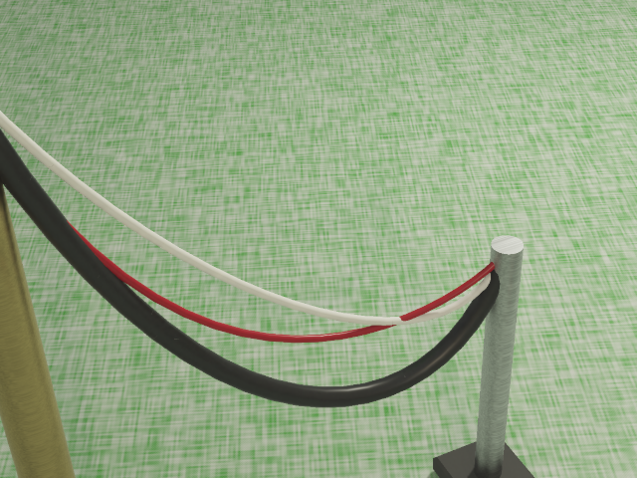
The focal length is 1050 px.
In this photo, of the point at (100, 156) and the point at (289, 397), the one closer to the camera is the point at (289, 397).
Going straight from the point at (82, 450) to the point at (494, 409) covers 311 millimetres.
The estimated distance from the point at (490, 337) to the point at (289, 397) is 138 millimetres.
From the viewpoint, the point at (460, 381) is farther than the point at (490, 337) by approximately 176 millimetres.
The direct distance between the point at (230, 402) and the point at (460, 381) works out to 182 millimetres.
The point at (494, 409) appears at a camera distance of 685 millimetres.
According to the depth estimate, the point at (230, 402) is 818 millimetres from the camera.
